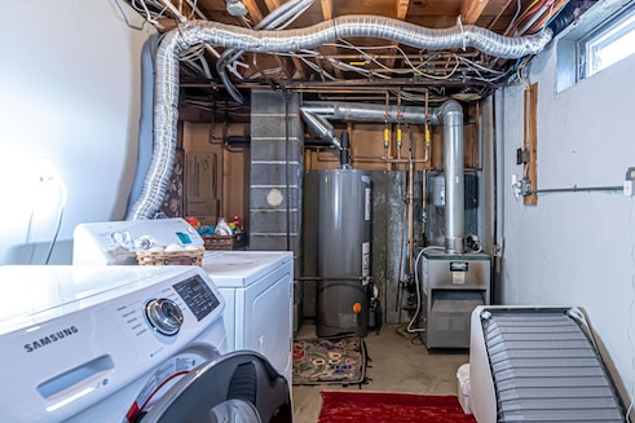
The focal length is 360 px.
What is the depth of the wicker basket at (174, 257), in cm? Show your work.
Edges: (135, 256), (203, 256)
Real size ~ 25.4 cm
Size in the image = 203 - 135 = 68 px
Distance = focal length * real size / size in the image = 360 * 25.4 / 68 = 134.5 cm
